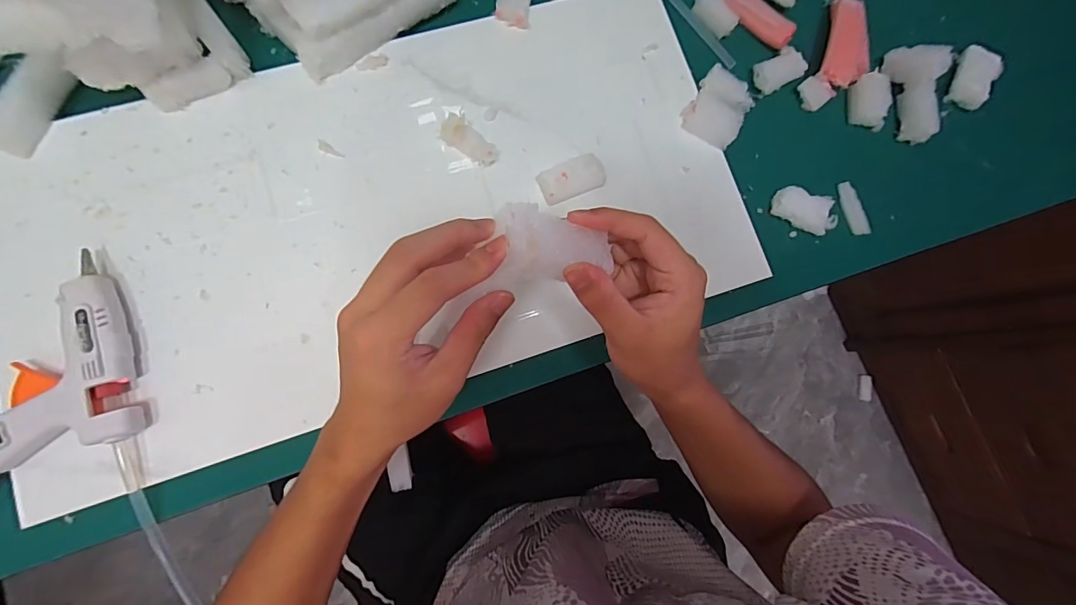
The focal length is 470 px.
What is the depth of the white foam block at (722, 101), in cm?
40.7
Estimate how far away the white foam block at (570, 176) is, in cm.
39.2
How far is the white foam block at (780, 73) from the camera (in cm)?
42.3
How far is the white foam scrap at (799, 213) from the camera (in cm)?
41.3
